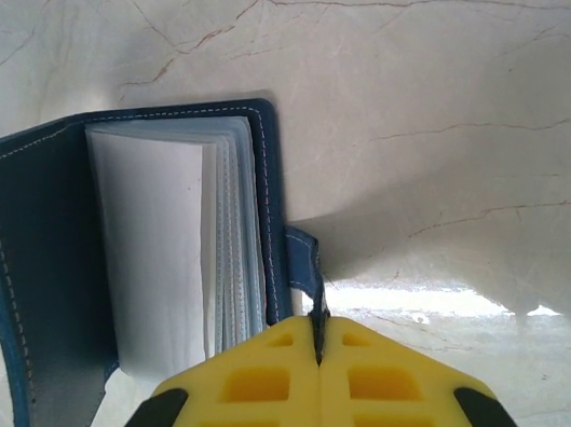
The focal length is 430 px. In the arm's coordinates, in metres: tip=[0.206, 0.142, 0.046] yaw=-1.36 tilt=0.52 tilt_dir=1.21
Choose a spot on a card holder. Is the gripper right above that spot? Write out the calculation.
Card holder: at (35, 223)
Going straight down, the gripper lands at: (375, 276)
Error right in the picture ~ -0.084 m
Error up in the picture ~ 0.020 m
Picture right, in the arm's axes = (cos(yaw), sin(yaw)) = (cos(-1.36), sin(-1.36)) = (0.209, -0.978)
Picture up, in the arm's axes = (-sin(yaw), cos(yaw)) = (0.978, 0.209)
Move = error right * picture right + error up * picture up = -0.084 * (0.209, -0.978) + 0.020 * (0.978, 0.209) = (0.002, 0.086) m
New position = tip + move = (0.206, 0.142) + (0.002, 0.086) = (0.208, 0.228) m
Distance to move = sqrt(0.002**2 + 0.086**2) = 0.086 m
Lined up (within 0.02 m)? 0.086 >= 0.02, so no
